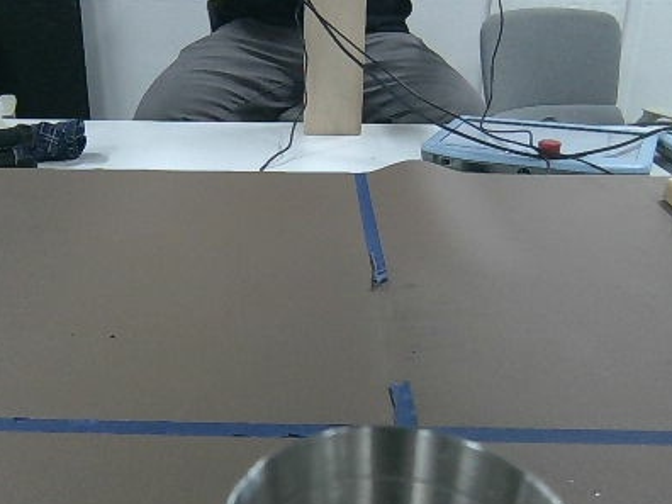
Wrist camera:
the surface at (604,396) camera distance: 36.6 centimeters
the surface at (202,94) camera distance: 145.3 centimeters
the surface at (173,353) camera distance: 39.1 centimeters
